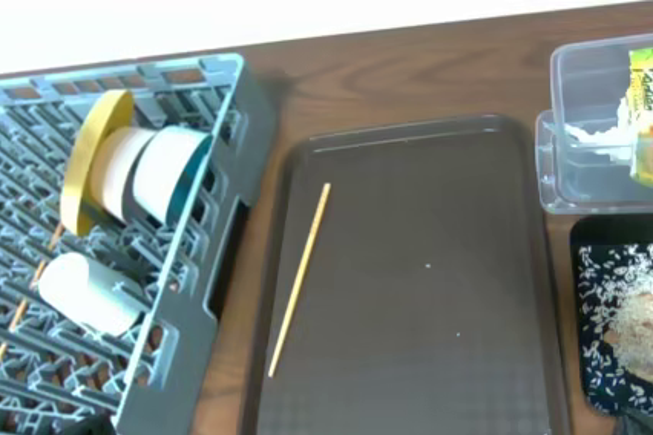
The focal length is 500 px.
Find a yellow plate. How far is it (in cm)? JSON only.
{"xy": [111, 112], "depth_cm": 54.0}
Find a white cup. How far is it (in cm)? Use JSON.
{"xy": [77, 282], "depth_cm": 49.5}
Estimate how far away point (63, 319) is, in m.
0.602
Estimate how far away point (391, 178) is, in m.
0.589
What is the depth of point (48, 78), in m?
0.697
